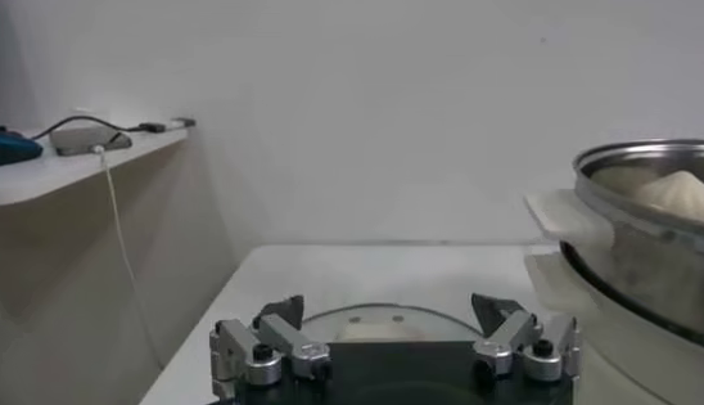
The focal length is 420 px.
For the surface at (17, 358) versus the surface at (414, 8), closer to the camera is the surface at (414, 8).
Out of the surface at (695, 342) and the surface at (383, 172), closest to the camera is the surface at (695, 342).
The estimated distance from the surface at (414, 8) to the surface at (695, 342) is 0.54 metres.
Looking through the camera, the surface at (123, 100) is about 0.73 metres away.
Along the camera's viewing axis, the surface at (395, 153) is 0.69 metres out.
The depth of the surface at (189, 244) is 0.79 metres.
